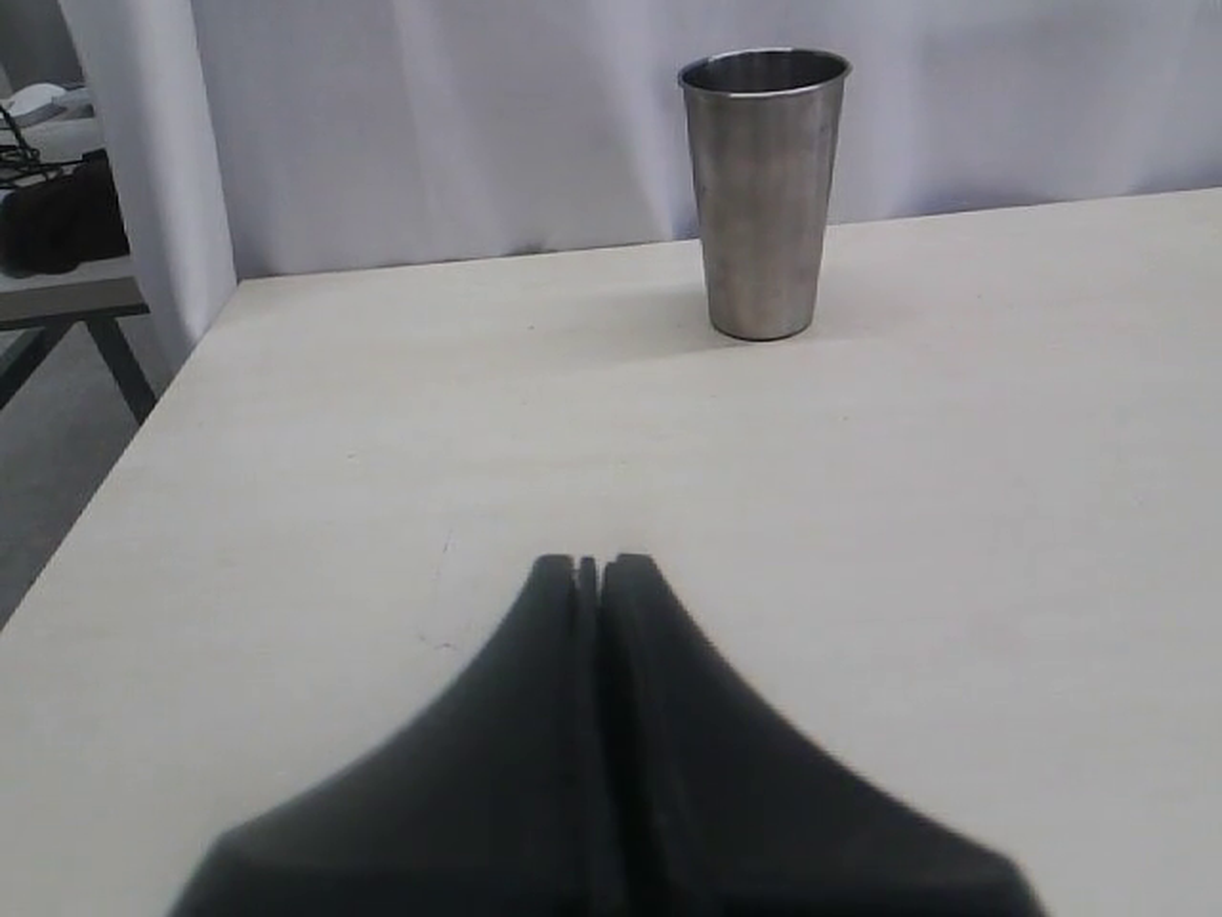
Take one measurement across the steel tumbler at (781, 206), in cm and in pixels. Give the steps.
True size ≈ 17.3 cm
Endpoints: (761, 50), (798, 331)
Size in pixels = √((798 − 761)² + (331 − 50)²) = 283 px
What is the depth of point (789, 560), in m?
0.40
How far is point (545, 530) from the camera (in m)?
0.44
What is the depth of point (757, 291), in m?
0.54
